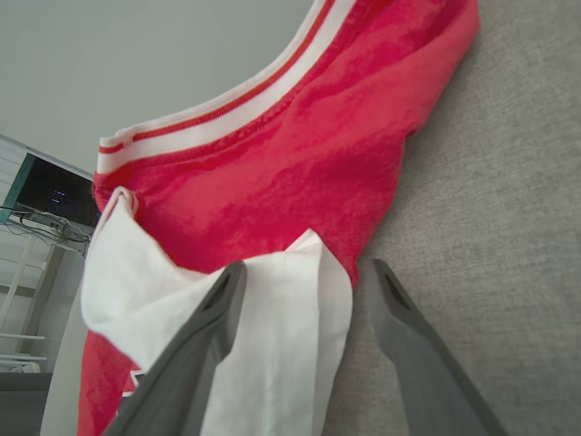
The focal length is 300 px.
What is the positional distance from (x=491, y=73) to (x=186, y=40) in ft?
2.014

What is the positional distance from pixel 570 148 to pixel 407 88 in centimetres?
6.0

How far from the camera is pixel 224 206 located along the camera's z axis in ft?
0.522

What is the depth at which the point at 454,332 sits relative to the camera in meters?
0.100

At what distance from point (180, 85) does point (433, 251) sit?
2.358 feet

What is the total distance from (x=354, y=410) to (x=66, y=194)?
1943mm

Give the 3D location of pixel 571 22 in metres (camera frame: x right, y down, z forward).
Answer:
(0.118, -0.083, 0.116)

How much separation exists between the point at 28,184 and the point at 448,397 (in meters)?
1.979

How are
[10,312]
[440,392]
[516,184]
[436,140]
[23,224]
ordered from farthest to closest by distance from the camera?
[10,312]
[23,224]
[436,140]
[516,184]
[440,392]

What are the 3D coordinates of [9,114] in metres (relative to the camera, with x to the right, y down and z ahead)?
(-0.717, -0.265, 0.760)

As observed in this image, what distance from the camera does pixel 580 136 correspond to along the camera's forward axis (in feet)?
0.318

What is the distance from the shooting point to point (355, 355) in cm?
12.0

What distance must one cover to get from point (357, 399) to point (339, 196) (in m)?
0.080

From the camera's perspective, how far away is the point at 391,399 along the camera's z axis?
104mm

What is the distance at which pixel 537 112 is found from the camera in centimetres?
11.1

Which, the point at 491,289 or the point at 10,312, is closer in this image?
the point at 491,289

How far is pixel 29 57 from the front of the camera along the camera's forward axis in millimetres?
629

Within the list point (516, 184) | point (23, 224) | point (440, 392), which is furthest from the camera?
point (23, 224)

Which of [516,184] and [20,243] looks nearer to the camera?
[516,184]

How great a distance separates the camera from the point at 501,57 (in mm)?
133

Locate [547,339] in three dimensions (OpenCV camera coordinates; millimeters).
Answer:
(74, 35, 82)

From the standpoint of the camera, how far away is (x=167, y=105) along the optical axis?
732 mm
